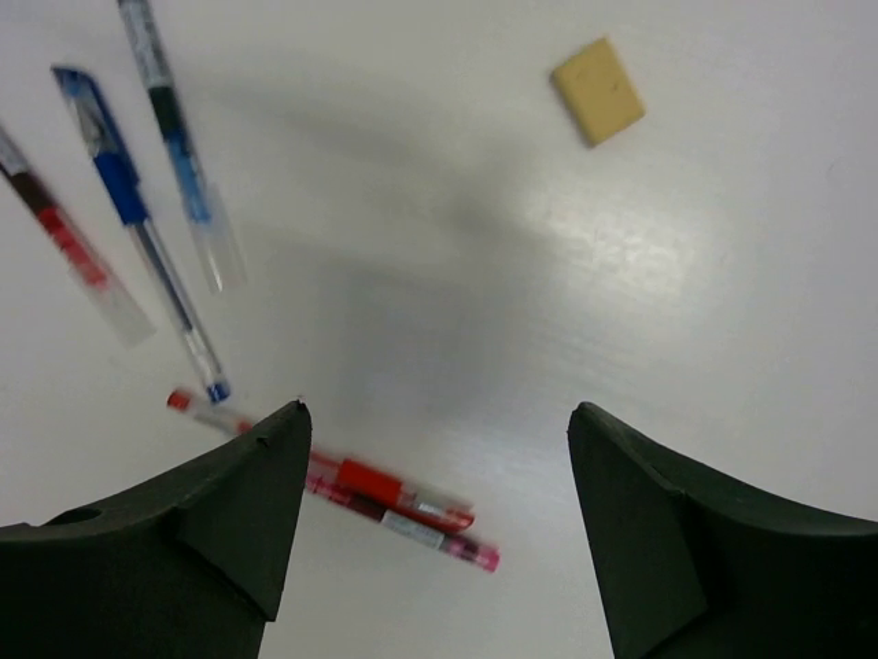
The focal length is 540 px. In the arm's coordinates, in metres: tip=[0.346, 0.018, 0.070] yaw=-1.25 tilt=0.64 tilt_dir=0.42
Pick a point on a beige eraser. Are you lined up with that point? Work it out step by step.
Beige eraser: pixel (596, 88)
Where the gripper would land if it went straight down: (456, 343)
Offset right in the image ≈ 0.053 m
Offset up in the image ≈ 0.099 m
Image right, in the arm's axes = (cos(yaw), sin(yaw)) = (cos(-1.25), sin(-1.25)) = (0.315, -0.949)
Image up, in the arm's axes = (-sin(yaw), cos(yaw)) = (0.949, 0.315)
Move = offset right × image right + offset up × image up = 0.053 × (0.315, -0.949) + 0.099 × (0.949, 0.315) = (0.111, -0.019) m
Target = tip + move = (0.346, 0.018) + (0.111, -0.019) = (0.457, -0.001) m
Distance to move = √(0.111² + (-0.019)²) = 0.113 m
Lined up (within 0.02 m)? 0.113 ≥ 0.02, so no
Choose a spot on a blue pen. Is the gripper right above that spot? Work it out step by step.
Blue pen: pixel (104, 144)
Where the gripper would land if it went straight down: (456, 343)
Offset right in the image ≈ -0.141 m
Offset up in the image ≈ 0.083 m
Image right, in the arm's axes = (cos(yaw), sin(yaw)) = (cos(-1.25), sin(-1.25)) = (0.315, -0.949)
Image up, in the arm's axes = (-sin(yaw), cos(yaw)) = (0.949, 0.315)
Move = offset right × image right + offset up × image up = -0.141 × (0.315, -0.949) + 0.083 × (0.949, 0.315) = (0.034, 0.160) m
Target = tip + move = (0.346, 0.018) + (0.034, 0.160) = (0.380, 0.178) m
Distance to move = √(0.034² + 0.160²) = 0.164 m
Lined up (within 0.02 m)? 0.164 ≥ 0.02, so no
